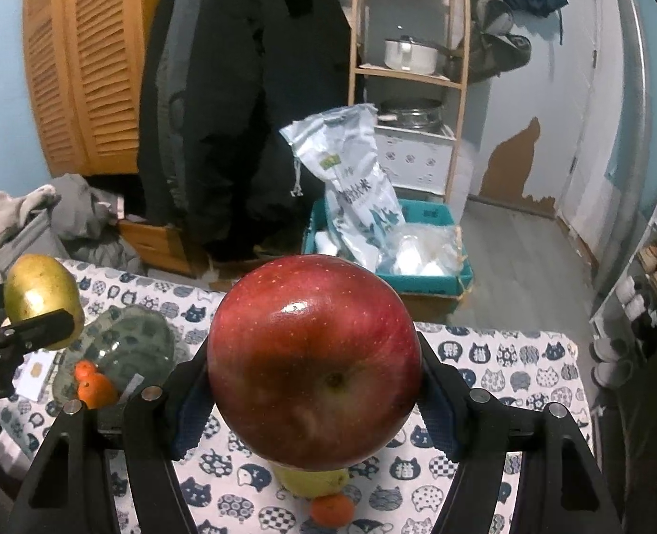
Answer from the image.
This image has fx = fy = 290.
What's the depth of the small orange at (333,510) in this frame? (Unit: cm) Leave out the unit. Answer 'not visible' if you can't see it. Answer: 22.5
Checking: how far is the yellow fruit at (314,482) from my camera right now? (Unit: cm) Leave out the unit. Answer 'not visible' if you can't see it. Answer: 23.5
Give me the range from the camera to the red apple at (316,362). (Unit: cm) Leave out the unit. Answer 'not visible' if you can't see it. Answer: 7.9
